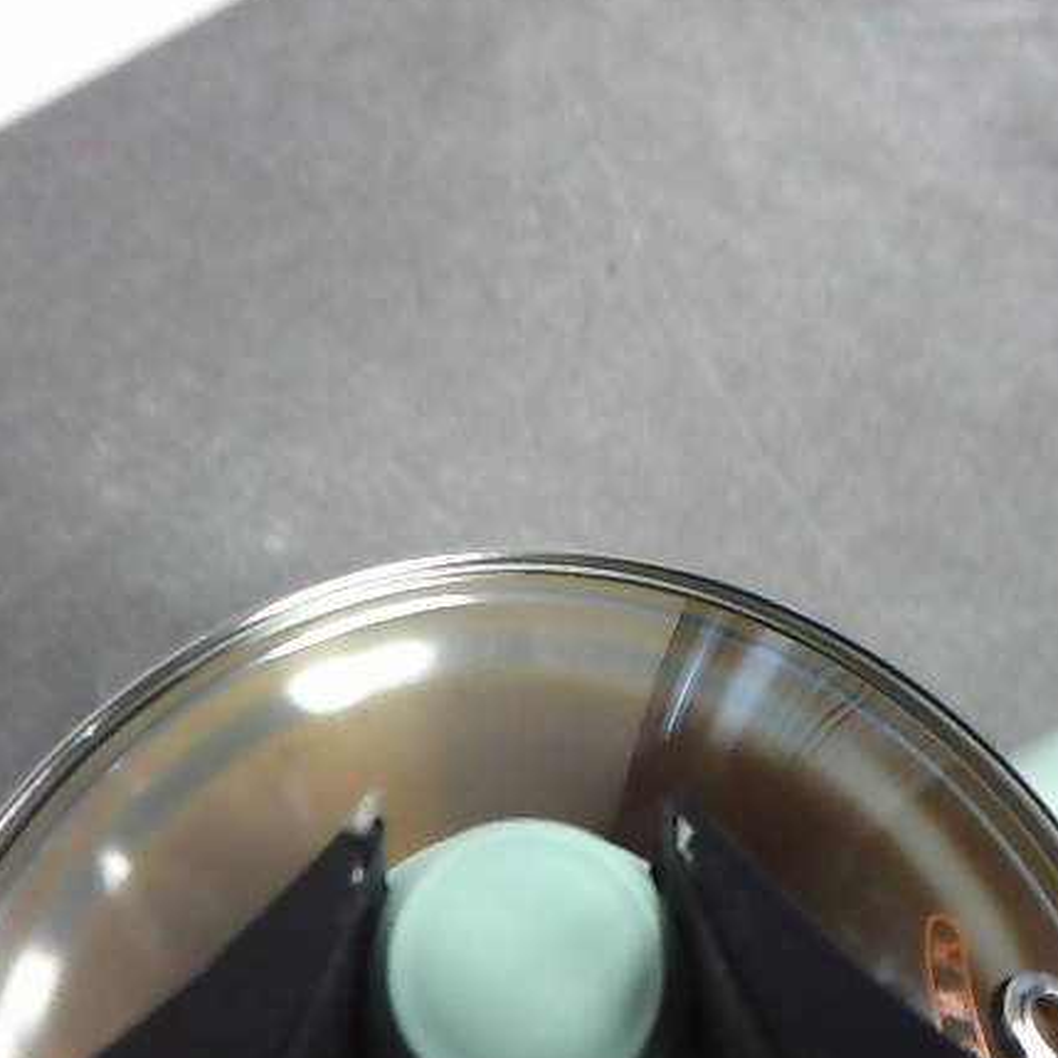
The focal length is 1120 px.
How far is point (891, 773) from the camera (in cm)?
16.1
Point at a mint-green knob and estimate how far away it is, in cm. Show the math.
Pixel: (524, 948)
Opposite edges: (371, 992), (679, 992)
Span in pixels = 679 − 371 = 308 px
True span ≈ 2.7 cm
Depth = focal length × true span / span in pixels = 1120 × 2.7 / 308 = 9.8 cm
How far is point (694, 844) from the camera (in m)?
0.108
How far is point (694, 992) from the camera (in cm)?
10.3
